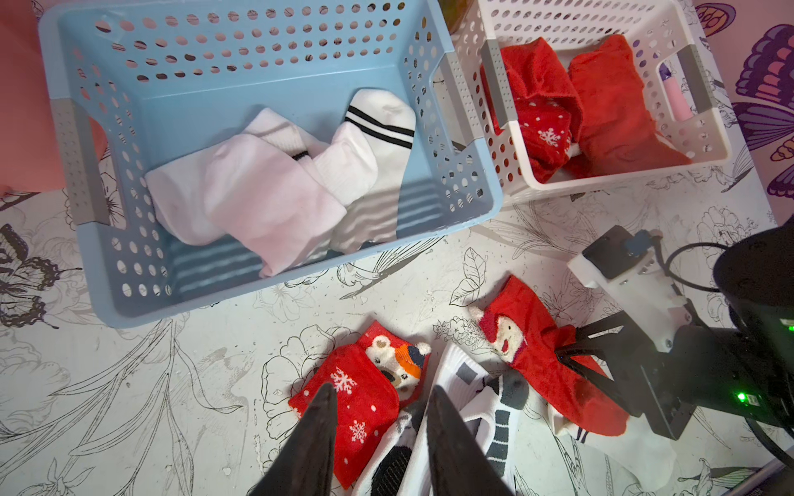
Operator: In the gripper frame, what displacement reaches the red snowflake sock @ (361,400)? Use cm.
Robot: 1.9 centimetres left / 13.5 centimetres down / 9.6 centimetres forward
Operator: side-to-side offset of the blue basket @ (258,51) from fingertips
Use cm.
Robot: 11.6 centimetres left
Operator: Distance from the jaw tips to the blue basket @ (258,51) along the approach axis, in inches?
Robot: Approx. 9.7 inches
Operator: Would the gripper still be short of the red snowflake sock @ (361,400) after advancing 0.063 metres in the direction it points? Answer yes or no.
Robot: Yes
